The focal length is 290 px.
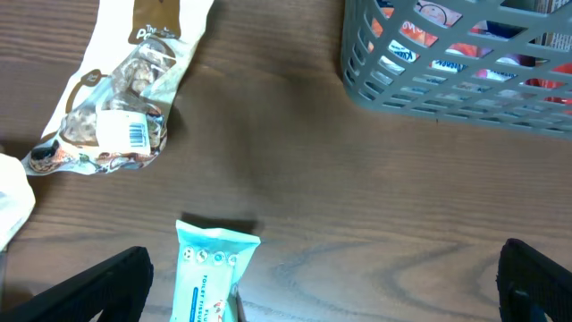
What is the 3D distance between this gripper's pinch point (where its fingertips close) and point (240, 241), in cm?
19.1

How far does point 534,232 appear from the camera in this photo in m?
0.334

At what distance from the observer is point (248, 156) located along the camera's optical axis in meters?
0.320

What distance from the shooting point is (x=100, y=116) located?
0.881 feet

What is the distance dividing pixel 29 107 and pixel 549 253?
0.602 metres

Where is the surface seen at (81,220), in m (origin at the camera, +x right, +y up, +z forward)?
(-0.211, -0.060, 0.293)

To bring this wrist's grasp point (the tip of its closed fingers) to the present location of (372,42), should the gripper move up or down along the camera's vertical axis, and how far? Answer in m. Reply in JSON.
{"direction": "up", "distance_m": 0.122}

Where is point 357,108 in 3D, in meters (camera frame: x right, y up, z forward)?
(0.082, 0.062, 0.342)

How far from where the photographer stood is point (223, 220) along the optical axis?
1.003ft

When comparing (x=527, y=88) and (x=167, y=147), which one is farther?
(x=167, y=147)

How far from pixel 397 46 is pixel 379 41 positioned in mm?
32

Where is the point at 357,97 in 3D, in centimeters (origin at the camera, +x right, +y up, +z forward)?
(7.4, 7.0, 31.5)

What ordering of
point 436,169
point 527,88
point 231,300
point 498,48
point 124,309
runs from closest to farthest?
point 124,309 → point 498,48 → point 527,88 → point 231,300 → point 436,169

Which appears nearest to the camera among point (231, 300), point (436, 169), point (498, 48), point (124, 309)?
point (124, 309)

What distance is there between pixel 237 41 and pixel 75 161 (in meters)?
0.214

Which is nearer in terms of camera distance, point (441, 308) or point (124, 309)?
point (124, 309)

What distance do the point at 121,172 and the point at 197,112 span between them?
0.101 meters

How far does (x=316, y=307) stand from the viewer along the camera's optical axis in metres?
0.298

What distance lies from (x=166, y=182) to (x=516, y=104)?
341mm

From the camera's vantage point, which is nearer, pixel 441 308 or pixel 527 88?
pixel 527 88

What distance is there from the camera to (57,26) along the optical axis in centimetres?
32.9

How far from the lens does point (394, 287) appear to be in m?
0.308

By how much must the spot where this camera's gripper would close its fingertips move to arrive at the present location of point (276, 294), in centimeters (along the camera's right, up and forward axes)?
(-1.1, -10.3, 20.2)

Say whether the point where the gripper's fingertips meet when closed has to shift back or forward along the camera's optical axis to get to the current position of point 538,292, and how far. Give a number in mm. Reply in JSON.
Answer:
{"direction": "back", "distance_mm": 28}

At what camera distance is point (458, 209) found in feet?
1.084

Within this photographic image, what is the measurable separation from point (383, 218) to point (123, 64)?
1.021 ft

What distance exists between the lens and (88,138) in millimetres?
278
